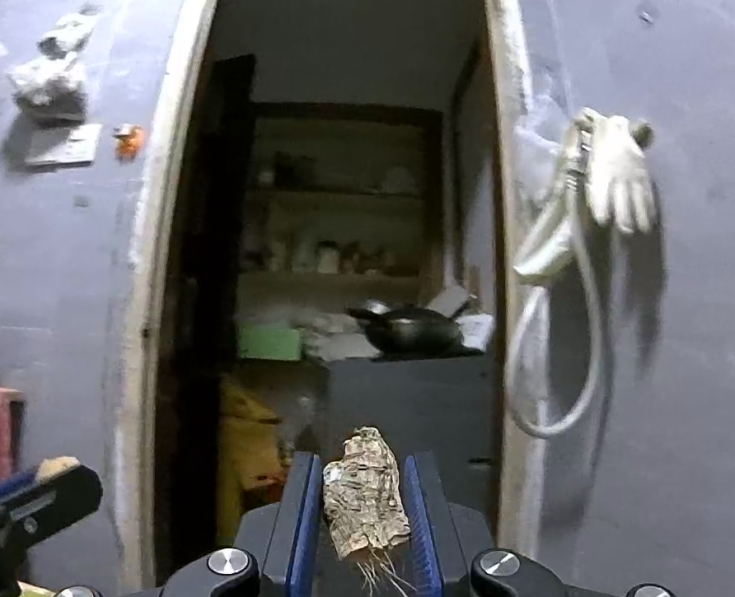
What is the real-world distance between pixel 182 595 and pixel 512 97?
1.11 meters

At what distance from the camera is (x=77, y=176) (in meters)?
0.88

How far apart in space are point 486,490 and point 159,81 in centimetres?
123.4

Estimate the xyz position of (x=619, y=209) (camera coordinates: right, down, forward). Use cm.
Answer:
(35.4, -13.0, 64.6)

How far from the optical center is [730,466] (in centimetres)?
46.7

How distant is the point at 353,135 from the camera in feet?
7.69

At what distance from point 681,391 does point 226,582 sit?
27.45 inches

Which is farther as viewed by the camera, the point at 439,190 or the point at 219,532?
the point at 439,190

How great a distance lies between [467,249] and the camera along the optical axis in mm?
1960

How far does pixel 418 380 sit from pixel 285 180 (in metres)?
1.37

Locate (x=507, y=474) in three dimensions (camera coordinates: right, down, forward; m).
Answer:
(0.264, 0.327, 0.886)

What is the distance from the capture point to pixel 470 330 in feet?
5.10

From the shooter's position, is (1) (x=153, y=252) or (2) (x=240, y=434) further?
(2) (x=240, y=434)

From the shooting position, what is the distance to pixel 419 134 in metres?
2.36

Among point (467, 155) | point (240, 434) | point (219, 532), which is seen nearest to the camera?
point (219, 532)

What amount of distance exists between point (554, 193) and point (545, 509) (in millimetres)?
562

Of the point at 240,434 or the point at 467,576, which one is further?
the point at 240,434

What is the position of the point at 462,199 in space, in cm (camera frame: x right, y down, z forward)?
(39.6, -41.5, 206.8)

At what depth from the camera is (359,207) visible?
227.4 centimetres

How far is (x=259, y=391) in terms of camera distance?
6.483ft

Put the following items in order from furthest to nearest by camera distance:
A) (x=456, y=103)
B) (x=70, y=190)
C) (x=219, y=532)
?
(x=456, y=103), (x=219, y=532), (x=70, y=190)

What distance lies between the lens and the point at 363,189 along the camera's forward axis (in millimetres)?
2268

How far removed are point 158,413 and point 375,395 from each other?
1.724ft
